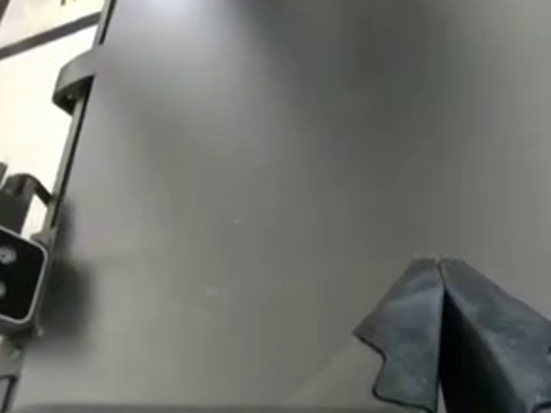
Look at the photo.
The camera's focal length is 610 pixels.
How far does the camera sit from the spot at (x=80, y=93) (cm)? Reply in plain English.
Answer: The spot at (x=80, y=93) lies at roughly 41.5 centimeters from the camera.
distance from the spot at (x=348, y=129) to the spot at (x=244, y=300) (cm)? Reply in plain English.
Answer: The spot at (x=348, y=129) and the spot at (x=244, y=300) sit about 9.1 centimeters from each other.
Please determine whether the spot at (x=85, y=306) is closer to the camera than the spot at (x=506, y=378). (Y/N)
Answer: N.
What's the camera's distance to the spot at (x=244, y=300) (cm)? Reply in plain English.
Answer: The camera sees the spot at (x=244, y=300) at a depth of 27.0 centimeters.
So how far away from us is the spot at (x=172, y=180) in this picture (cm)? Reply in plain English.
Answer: From where the picture was taken, the spot at (x=172, y=180) is about 32.8 centimeters away.
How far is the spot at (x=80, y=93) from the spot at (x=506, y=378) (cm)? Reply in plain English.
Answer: distance from the spot at (x=80, y=93) to the spot at (x=506, y=378) is roughly 39.2 centimeters
